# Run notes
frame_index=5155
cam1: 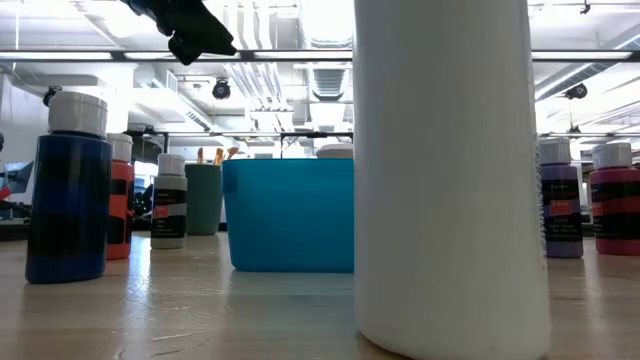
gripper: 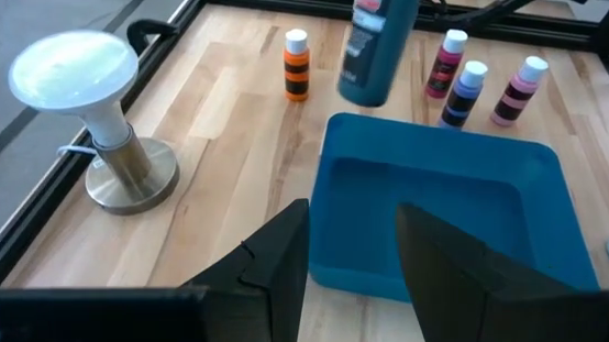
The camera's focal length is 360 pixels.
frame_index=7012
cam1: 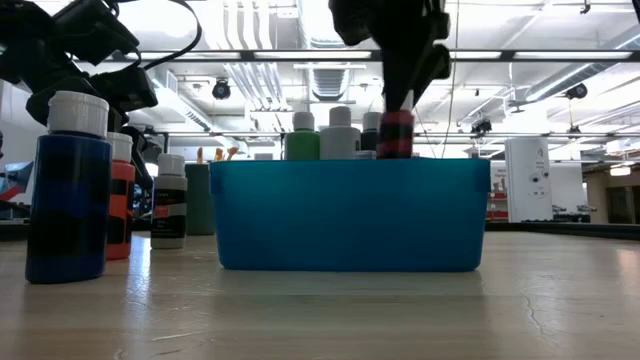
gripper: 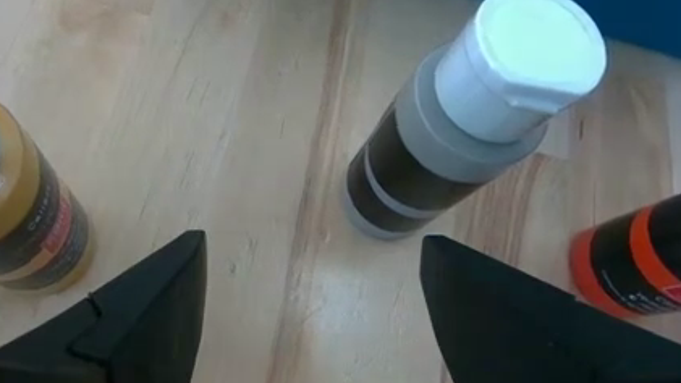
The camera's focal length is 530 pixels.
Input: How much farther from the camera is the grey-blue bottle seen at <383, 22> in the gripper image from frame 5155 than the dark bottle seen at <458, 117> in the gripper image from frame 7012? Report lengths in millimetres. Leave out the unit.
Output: 167
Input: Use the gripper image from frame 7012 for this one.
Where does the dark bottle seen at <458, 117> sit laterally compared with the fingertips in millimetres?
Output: 30 to the right
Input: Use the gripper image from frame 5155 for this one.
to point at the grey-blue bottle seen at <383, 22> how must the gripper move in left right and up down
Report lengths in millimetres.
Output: 38 to the right, 56 up
